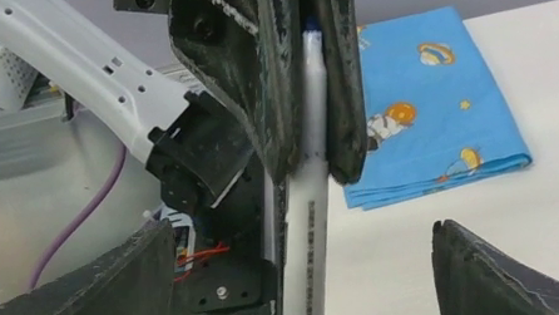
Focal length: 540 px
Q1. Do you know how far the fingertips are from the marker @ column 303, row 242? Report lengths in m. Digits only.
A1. 0.025

